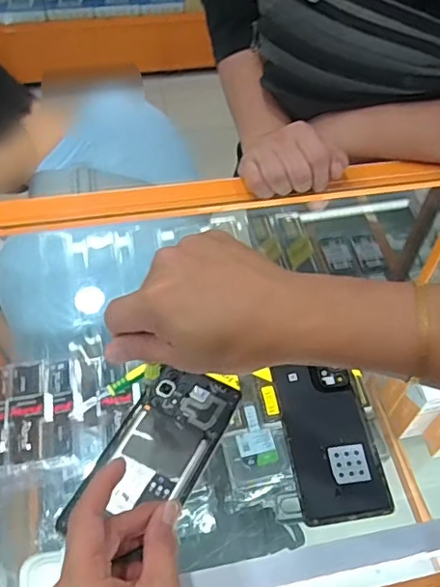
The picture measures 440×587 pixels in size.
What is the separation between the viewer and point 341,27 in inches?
22.47

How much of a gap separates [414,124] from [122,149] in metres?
0.43

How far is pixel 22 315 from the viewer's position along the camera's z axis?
0.79m

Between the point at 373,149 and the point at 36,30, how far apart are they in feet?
6.92

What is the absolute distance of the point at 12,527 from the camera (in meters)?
0.62

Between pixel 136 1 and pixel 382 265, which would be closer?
pixel 382 265

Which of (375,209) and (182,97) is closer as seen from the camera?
(375,209)

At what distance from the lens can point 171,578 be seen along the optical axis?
31.6cm

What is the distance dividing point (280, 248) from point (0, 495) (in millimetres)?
524

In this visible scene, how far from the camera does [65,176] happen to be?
782 mm

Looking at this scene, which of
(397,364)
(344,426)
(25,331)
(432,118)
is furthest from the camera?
(25,331)

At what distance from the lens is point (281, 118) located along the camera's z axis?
66.5 cm

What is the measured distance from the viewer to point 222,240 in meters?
0.33

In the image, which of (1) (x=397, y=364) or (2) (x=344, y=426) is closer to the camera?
(1) (x=397, y=364)

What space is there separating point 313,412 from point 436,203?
0.41m

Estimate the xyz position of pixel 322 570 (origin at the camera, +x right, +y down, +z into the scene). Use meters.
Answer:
(0.073, 0.196, 0.377)

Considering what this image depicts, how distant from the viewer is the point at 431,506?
1126 millimetres

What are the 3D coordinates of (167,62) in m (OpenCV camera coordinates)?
(-0.231, -1.028, 2.514)

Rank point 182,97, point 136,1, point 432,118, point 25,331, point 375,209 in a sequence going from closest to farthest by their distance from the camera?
point 432,118 → point 25,331 → point 375,209 → point 136,1 → point 182,97

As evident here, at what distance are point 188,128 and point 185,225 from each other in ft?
6.12

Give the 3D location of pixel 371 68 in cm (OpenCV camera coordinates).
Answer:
(16.0, -23.7, 58.3)

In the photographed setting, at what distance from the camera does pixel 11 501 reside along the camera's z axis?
2.065 ft

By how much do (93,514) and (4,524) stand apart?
364mm
